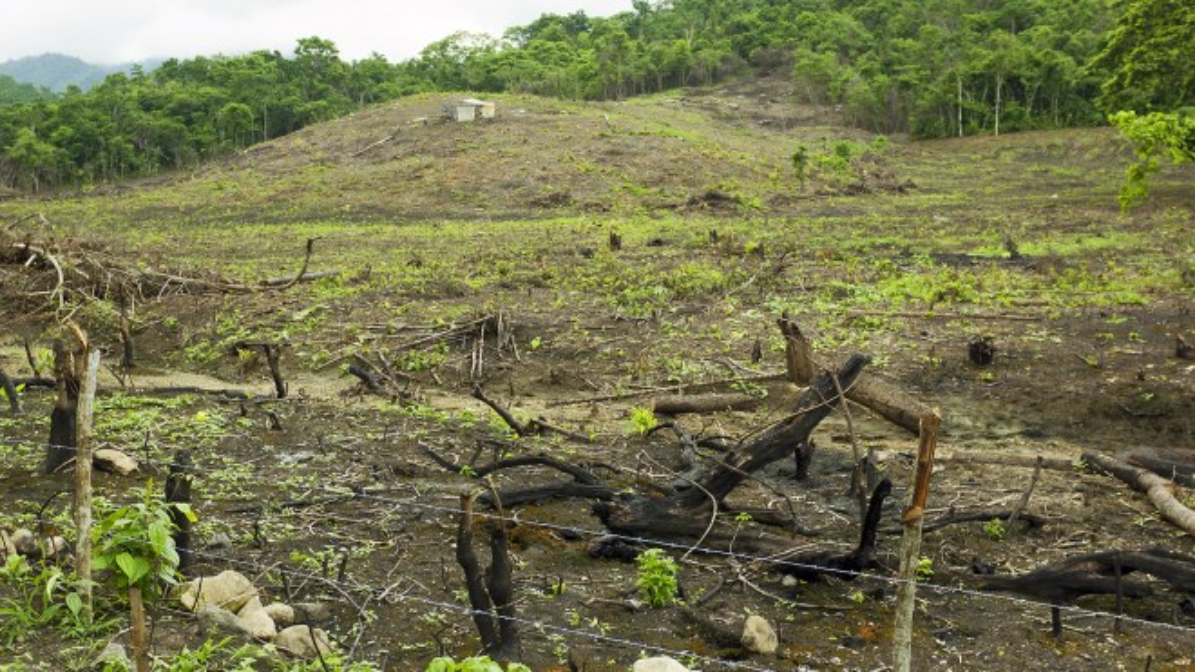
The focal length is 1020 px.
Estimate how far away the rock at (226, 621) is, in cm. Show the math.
Edge pixels: (197, 628), (252, 636)
Actual size ≈ 29.6 cm
Size in pixels = sqrt((252 - 197)^2 + (636 - 628)^2) = 56 px
Distance = focal length * actual size / size in pixels = 1020 * 29.6 / 56 = 539.1 cm
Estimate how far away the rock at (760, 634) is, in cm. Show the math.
Edge pixels: (759, 615), (759, 654)
Actual size ≈ 21.8 cm
Size in pixels = 654 - 615 = 39 px
Distance = focal length * actual size / size in pixels = 1020 * 21.8 / 39 = 570.2 cm
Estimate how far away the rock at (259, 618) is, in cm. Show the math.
Edge pixels: (248, 599), (272, 638)
Actual size ≈ 24.7 cm
Size in pixels = sqrt((272 - 248)^2 + (638 - 599)^2) = 46 px
Distance = focal length * actual size / size in pixels = 1020 * 24.7 / 46 = 547.7 cm
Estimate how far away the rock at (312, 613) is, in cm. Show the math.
Edge pixels: (296, 613), (330, 611)
Actual size ≈ 20.1 cm
Size in pixels = sqrt((330 - 296)^2 + (613 - 611)^2) = 34 px
Distance = focal length * actual size / size in pixels = 1020 * 20.1 / 34 = 603.0 cm
